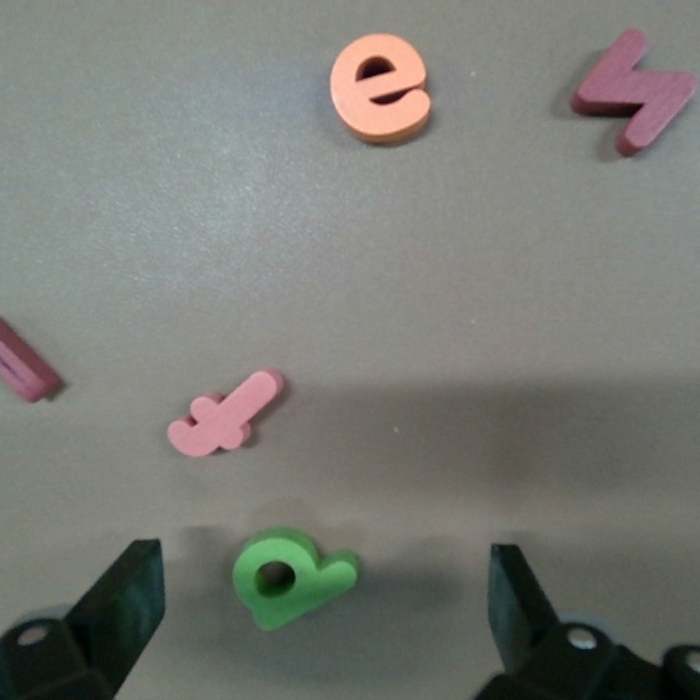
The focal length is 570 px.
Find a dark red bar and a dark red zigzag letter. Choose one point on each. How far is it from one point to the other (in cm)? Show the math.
Dark red bar: at (8, 355), depth ≈ 15.5 cm
Dark red zigzag letter: at (635, 96), depth ≈ 14.4 cm
Gap across the image ≈ 18.1 cm
Depth gap = 15.5 - 14.4 = 1.1 cm
Total distance = √(gap across the image² + depth gap²) = √(18.1² + 1.1²) = 18.1 cm
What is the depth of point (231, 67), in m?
0.155
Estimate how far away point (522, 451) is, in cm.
16.0
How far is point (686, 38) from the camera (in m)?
0.150
